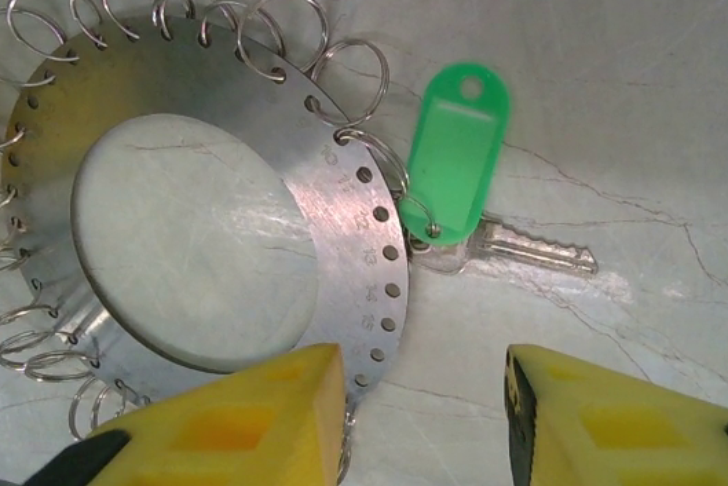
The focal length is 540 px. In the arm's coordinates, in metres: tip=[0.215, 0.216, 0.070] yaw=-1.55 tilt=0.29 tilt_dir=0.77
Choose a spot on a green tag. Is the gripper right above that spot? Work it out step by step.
Green tag: at (456, 152)
Going straight down, the gripper lands at: (464, 243)
Gap right in the picture ≈ -0.002 m
Gap up in the picture ≈ 0.026 m
Picture right, in the arm's axes = (cos(yaw), sin(yaw)) = (cos(-1.55), sin(-1.55)) = (0.021, -1.000)
Picture up, in the arm's axes = (-sin(yaw), cos(yaw)) = (1.000, 0.021)
Move = gap right * picture right + gap up * picture up = -0.002 * (0.021, -1.000) + 0.026 * (1.000, 0.021) = (0.026, 0.003) m
New position = tip + move = (0.215, 0.216) + (0.026, 0.003) = (0.241, 0.219) m
Distance to move = sqrt(0.026^2 + 0.003^2) = 0.026 m
Lined up (within 0.02 m)? 0.026 >= 0.02, so no
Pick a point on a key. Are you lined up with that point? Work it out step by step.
Key: at (545, 249)
Going straight down, the gripper lands at: (464, 243)
Gap right in the picture ≈ 0.021 m
Gap up in the picture ≈ 0.000 m
Picture right, in the arm's axes = (cos(yaw), sin(yaw)) = (cos(-1.55), sin(-1.55)) = (0.021, -1.000)
Picture up, in the arm's axes = (-sin(yaw), cos(yaw)) = (1.000, 0.021)
Move = gap right * picture right + gap up * picture up = 0.021 * (0.021, -1.000) + 0.000 * (1.000, 0.021) = (0.000, -0.021) m
New position = tip + move = (0.215, 0.216) + (0.000, -0.021) = (0.215, 0.195) m
Distance to move = sqrt(0.000^2 + (-0.021)^2) = 0.021 m
Lined up (within 0.02 m)? 0.021 >= 0.02, so no
